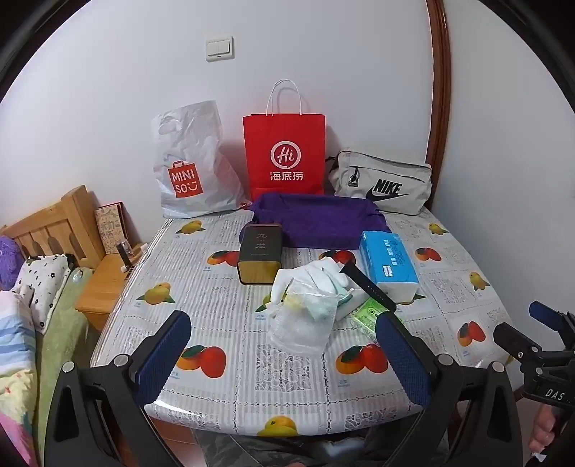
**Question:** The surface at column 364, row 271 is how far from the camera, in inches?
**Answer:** 17.4 inches.

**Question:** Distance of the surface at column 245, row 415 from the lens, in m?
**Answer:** 0.229 meters.

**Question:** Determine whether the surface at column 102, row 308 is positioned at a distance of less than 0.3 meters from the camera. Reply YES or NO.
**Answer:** NO.

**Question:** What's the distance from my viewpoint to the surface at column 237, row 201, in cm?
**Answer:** 64.1 centimeters.

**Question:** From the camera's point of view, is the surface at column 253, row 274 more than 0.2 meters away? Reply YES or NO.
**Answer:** YES.

